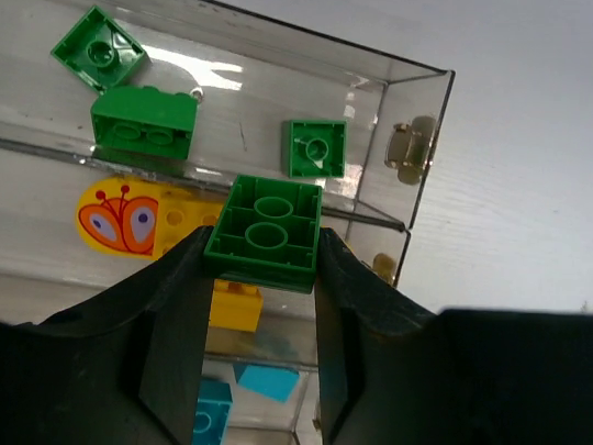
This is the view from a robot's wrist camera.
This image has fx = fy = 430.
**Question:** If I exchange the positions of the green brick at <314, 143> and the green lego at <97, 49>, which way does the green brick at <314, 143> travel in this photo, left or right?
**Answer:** Left.

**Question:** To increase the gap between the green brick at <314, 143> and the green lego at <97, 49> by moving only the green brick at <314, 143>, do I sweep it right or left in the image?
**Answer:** Right.

